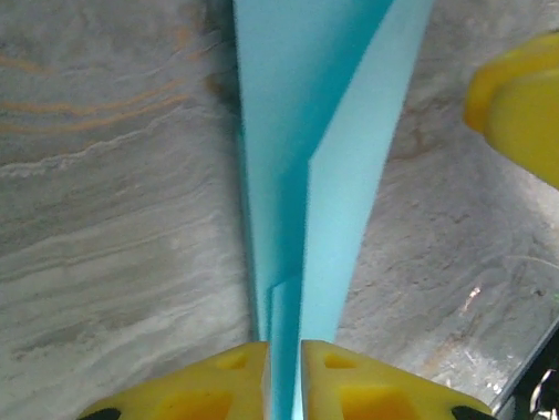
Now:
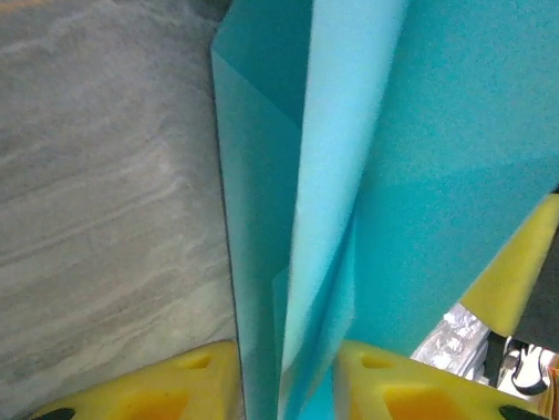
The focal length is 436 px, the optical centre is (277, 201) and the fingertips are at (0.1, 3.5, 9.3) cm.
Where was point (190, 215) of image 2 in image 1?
[223, 236]
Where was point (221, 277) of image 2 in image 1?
[243, 283]
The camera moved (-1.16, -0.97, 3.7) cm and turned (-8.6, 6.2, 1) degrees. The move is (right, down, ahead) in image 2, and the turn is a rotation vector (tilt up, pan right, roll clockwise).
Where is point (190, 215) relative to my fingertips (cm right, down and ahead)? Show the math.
Same point in image 1: (223, 236)
Lens distortion: small
Without the rotation = (223, 236) rotated by (8.6, -6.2, -1) degrees = (174, 172)
Disparity in y = 172 - 215 = -43 px
Pixels from centre = 172 - 201 = -29 px
Depth = (focal length × move down - pixels from centre × move ahead) / disparity = (436 × (-0.97) - (-29) × 3.7) / (-43) = (-422.92 - (-107.3)) / (-43) = -315.62 / (-43) = 7.3 cm
Right of the camera = (x - centre x) × depth / focal length = (190 - 277) × 7.3 / 436 = -1.5 cm
Down from the camera = (y - centre y) × depth / focal length = (215 - 201) × 7.3 / 436 = 0.2 cm
From the fingertips = (right, down, depth) - fingertips = (-1.5, 0.2, 7.3) - (0.1, 3.5, 9.3) = (-1.6, -3.3, -2.0) cm
Between the fingers? no
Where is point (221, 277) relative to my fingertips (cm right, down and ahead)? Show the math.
Same point in image 1: (243, 283)
Lens distortion: small
Without the rotation = (243, 283) rotated by (8.6, -6.2, -1) degrees = (197, 218)
Disparity in y = 218 - 277 = -59 px
Pixels from centre = 218 - 201 = 17 px
Depth = (focal length × move down - pixels from centre × move ahead) / disparity = (436 × (-0.97) - 17 × 3.7) / (-59) = (-422.92 - 62.9) / (-59) = -485.82 / (-59) = 8.2 cm
Right of the camera = (x - centre x) × depth / focal length = (221 - 277) × 8.2 / 436 = -1.1 cm
Down from the camera = (y - centre y) × depth / focal length = (277 - 201) × 8.2 / 436 = 1.4 cm
From the fingertips = (right, down, depth) - fingertips = (-1.1, 1.4, 8.2) - (0.1, 3.5, 9.3) = (-1.2, -2.1, -1.1) cm
Between the fingers? no
